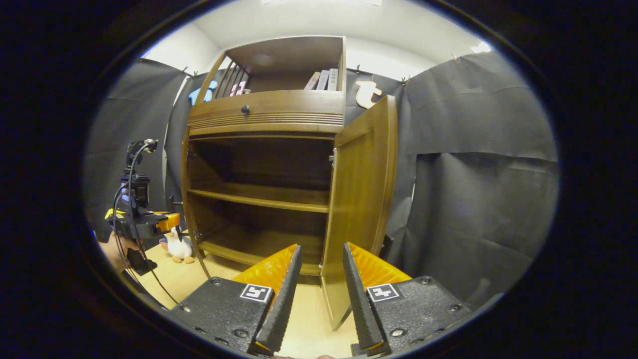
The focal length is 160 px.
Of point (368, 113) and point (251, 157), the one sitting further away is point (251, 157).
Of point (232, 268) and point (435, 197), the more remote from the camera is point (435, 197).
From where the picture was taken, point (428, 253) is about 70.0 centimeters away.
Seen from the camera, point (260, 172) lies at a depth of 75.8 centimeters.
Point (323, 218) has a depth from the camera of 82.2 centimeters.
